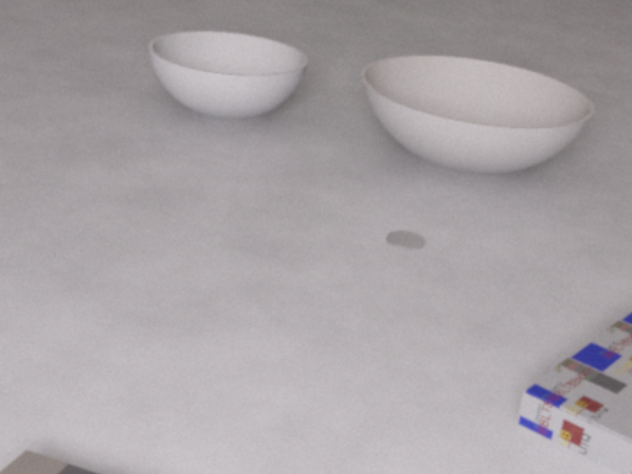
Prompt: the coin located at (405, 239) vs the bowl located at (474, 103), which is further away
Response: The bowl

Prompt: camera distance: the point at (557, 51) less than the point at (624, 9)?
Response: Yes

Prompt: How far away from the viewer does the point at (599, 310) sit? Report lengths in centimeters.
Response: 63.5 centimeters

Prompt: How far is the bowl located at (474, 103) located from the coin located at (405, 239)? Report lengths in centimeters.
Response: 25.9 centimeters

